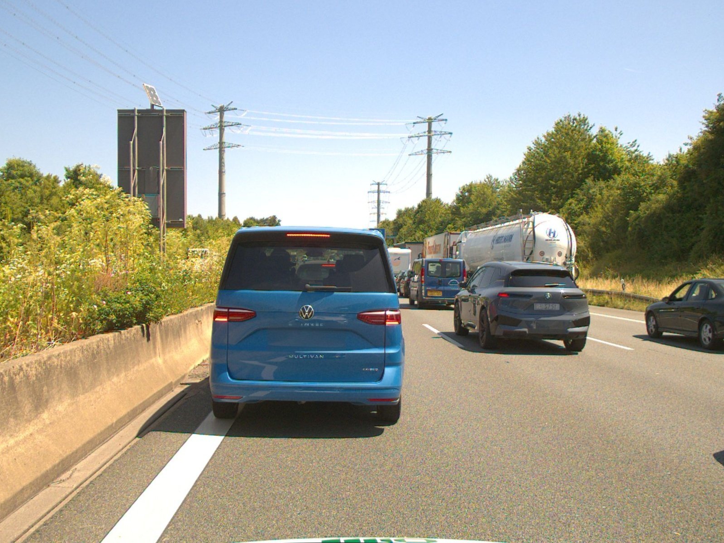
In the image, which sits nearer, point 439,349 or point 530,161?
point 439,349

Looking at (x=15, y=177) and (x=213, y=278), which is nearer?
(x=213, y=278)

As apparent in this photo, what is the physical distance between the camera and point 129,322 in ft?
27.1

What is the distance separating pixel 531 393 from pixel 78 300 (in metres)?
5.46

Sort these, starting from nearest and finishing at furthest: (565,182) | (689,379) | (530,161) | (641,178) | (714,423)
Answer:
1. (714,423)
2. (689,379)
3. (641,178)
4. (565,182)
5. (530,161)

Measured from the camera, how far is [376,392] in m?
6.60

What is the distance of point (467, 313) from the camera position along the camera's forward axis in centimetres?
1656

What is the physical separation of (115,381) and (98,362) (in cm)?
57

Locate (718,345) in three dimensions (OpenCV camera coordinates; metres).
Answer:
(7.24, 1.44, 15.08)

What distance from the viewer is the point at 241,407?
7698 mm

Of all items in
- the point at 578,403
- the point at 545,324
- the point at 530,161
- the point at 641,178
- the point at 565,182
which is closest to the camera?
the point at 578,403

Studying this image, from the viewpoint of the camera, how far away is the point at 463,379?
10.2 m

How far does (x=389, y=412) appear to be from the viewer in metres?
6.84

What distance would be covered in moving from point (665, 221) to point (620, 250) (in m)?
7.83

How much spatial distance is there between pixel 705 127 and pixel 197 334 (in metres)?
38.5

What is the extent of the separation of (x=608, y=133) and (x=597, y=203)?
895 centimetres

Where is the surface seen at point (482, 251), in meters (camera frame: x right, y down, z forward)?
(5.89, -0.93, 35.99)

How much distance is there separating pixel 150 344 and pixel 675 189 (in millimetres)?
42010

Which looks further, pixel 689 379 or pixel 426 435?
pixel 689 379

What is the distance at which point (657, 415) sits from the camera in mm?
7907

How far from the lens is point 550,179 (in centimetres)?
6761

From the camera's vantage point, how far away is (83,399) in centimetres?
632

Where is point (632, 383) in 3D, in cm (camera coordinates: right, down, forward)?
(367, 145, 1002)
